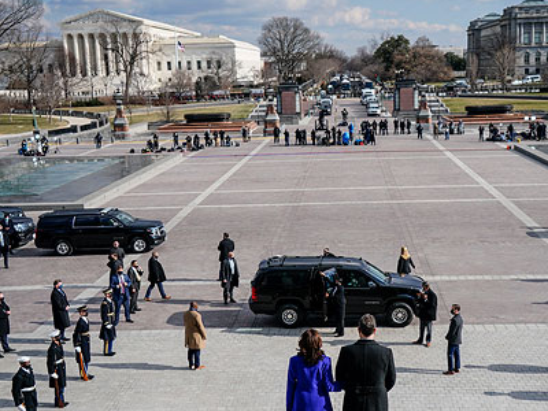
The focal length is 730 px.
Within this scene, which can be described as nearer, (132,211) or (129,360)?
(129,360)

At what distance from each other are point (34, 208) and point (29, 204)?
1.36 ft

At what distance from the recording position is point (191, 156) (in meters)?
50.6

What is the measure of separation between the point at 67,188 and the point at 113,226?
12961mm

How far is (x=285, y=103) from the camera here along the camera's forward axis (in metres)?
75.2

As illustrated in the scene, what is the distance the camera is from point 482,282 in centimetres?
1829

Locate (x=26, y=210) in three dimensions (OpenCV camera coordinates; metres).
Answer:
(-10.38, 0.22, 31.57)

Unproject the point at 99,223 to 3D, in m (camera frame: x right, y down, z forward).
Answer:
(-5.59, 0.60, 23.89)

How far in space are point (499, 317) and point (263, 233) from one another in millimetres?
10720

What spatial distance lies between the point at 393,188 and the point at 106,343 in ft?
69.1

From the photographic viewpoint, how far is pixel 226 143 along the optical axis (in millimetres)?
56538

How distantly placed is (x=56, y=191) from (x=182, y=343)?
71.9 feet

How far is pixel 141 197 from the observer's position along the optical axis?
33.7 m

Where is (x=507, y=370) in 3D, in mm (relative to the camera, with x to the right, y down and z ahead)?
(4113, 2909, 12503)

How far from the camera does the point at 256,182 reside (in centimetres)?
3678

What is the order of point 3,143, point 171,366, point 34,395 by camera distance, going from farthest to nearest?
point 3,143
point 171,366
point 34,395

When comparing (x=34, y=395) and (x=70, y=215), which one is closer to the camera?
(x=34, y=395)

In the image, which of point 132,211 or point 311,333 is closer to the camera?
point 311,333

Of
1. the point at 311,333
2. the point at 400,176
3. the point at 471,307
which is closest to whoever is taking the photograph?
the point at 311,333

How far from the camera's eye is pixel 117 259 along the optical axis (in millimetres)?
17532

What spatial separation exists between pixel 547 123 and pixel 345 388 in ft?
217

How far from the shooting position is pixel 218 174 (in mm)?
40569

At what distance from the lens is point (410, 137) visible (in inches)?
2313
